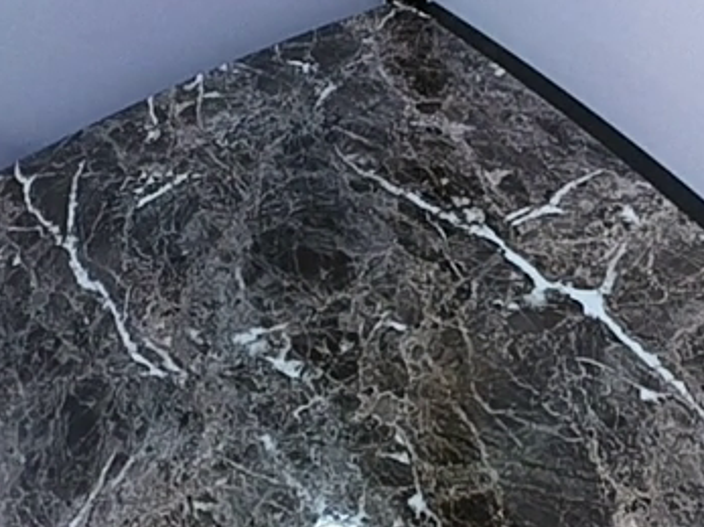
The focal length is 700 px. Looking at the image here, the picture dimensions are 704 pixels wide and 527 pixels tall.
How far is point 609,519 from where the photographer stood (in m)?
0.246

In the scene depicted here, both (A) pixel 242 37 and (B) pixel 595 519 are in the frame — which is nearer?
(B) pixel 595 519

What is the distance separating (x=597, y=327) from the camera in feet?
1.016

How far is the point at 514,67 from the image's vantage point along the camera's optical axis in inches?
18.80

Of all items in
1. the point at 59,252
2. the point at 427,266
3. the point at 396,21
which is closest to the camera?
the point at 427,266

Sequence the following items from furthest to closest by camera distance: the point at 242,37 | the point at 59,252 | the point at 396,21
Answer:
the point at 242,37
the point at 396,21
the point at 59,252

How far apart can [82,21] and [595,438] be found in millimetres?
484

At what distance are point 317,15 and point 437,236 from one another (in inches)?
12.97

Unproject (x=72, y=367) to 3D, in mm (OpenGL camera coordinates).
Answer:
(-151, -53, -349)

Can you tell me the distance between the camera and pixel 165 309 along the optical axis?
36.6 centimetres

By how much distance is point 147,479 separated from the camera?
0.970ft

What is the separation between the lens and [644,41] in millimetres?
372

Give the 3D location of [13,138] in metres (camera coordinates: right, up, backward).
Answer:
(-0.288, 0.111, -0.541)

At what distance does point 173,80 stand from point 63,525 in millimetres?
407

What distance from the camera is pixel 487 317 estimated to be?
1.065 feet

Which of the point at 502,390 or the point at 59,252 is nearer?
the point at 502,390

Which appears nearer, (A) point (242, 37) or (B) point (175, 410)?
(B) point (175, 410)

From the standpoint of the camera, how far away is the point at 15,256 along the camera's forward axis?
426mm

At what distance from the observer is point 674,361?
0.950ft

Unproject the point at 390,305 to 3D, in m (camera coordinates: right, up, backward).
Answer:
(0.019, -0.020, -0.340)

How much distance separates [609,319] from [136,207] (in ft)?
0.963

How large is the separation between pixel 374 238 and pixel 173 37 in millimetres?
305

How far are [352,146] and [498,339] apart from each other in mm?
176
